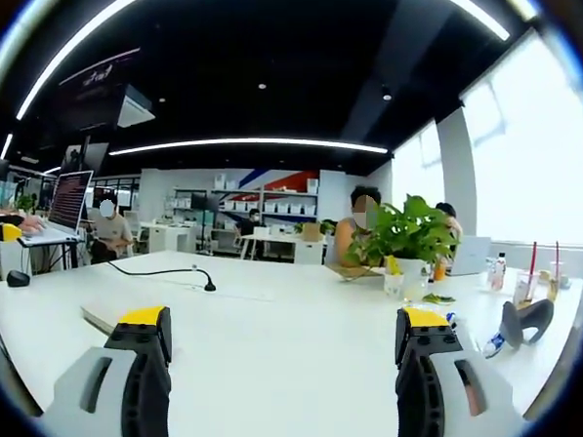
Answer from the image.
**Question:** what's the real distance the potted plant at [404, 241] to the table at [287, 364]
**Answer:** 54 cm

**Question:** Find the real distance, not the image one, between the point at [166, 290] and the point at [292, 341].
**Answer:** 41 cm

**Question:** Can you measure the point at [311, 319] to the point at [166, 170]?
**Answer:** 603 cm

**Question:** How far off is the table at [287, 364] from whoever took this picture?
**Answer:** 27 cm

